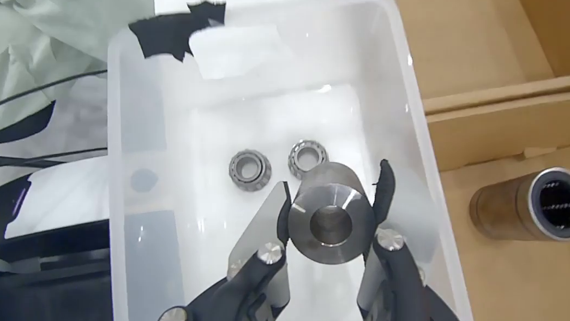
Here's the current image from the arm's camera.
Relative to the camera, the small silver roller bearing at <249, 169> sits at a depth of 242 mm.
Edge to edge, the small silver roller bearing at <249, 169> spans 37 mm.
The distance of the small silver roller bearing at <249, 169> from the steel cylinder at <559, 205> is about 254 mm.
